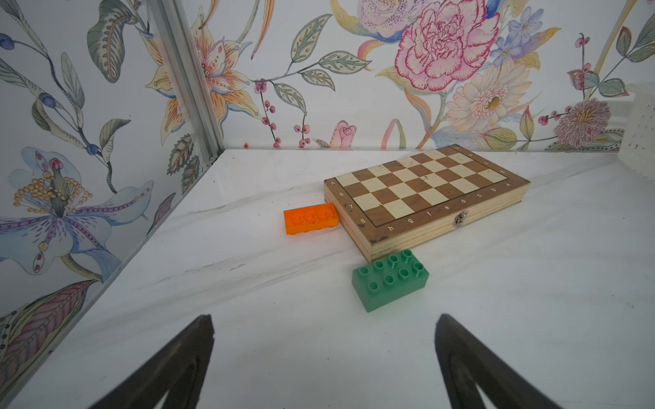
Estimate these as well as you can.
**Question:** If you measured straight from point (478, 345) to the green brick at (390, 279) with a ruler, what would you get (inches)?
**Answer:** 5.3 inches

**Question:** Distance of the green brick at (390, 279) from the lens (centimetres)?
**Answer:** 20.7 centimetres

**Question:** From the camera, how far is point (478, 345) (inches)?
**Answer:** 2.9 inches

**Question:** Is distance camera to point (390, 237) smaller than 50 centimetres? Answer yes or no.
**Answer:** yes

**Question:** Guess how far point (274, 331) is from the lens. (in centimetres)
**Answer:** 19.5 centimetres

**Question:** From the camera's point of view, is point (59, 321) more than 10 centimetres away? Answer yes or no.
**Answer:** yes

